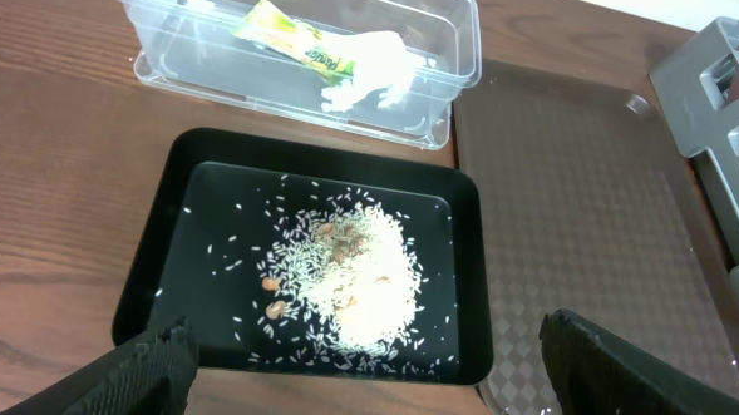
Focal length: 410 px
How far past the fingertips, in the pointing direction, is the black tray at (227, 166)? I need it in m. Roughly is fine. 0.27
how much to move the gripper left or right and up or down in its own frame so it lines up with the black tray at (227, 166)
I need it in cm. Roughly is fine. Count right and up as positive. -13, -7
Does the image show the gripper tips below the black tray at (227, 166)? yes
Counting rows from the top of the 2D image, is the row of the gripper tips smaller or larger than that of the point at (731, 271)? larger
